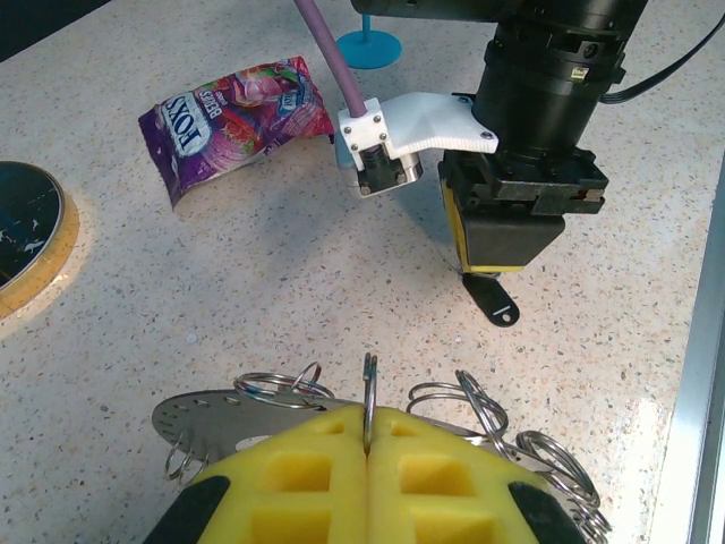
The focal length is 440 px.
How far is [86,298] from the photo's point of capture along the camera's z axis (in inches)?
12.22

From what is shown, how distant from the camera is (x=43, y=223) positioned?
0.323 metres

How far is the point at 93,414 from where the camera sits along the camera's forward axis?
264 mm

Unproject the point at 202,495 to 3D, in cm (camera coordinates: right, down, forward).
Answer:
(-2.2, 3.1, 6.1)

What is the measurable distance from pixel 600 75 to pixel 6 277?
1.224 feet

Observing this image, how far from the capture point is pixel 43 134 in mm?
415

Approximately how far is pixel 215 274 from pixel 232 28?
34.7 centimetres

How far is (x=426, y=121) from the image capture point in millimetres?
213

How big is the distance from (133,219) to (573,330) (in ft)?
1.105

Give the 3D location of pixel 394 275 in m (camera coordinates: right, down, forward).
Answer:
(0.023, 0.003, 0.312)

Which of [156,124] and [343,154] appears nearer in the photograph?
[343,154]

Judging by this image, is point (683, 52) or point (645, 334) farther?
point (683, 52)

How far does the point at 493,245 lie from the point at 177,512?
0.705 feet

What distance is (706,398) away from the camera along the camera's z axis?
258 millimetres

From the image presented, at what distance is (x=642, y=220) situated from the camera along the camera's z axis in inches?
13.07

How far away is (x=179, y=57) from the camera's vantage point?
48.1cm

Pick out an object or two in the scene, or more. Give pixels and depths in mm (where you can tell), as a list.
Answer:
- purple snack pouch (232, 108): 355 mm
- flat grey ring (198, 414)
